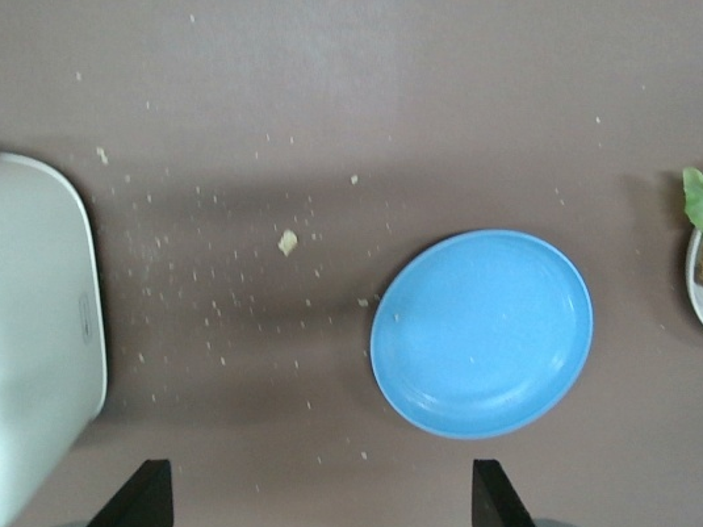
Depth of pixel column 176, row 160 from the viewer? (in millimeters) 399 mm
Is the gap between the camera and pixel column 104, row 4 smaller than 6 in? no
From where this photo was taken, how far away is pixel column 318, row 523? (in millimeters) 514 mm
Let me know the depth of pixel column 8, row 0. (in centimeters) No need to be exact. 36 cm
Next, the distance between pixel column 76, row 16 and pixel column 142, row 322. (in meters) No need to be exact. 0.24 m
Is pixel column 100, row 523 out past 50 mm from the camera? yes
